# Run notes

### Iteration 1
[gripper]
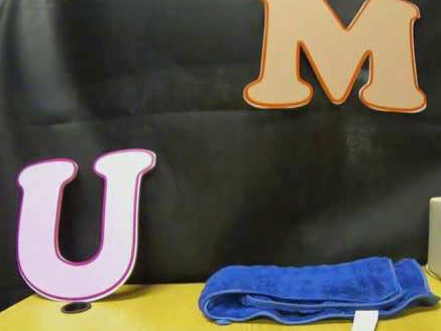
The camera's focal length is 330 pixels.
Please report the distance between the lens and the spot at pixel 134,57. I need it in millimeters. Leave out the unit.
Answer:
570
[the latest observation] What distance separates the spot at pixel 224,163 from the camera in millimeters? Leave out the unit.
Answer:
550

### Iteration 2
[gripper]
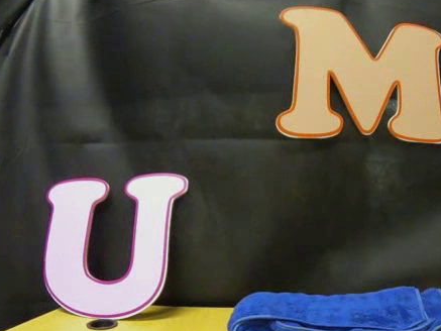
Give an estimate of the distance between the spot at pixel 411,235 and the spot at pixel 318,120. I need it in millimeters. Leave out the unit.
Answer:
285
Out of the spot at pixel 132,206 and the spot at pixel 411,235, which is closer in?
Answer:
spot at pixel 411,235

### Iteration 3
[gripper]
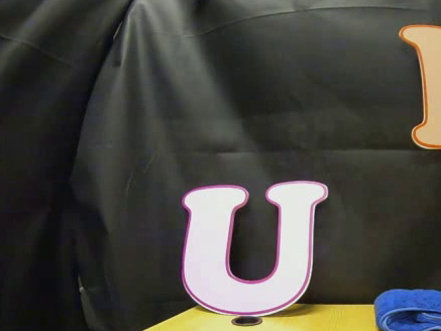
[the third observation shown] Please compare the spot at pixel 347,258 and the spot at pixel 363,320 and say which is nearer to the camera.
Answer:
spot at pixel 363,320
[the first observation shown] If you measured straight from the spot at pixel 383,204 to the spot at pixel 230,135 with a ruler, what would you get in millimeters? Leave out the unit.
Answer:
298
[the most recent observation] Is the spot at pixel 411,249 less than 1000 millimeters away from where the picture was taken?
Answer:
yep
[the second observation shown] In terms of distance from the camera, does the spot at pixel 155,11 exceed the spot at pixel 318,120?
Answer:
yep
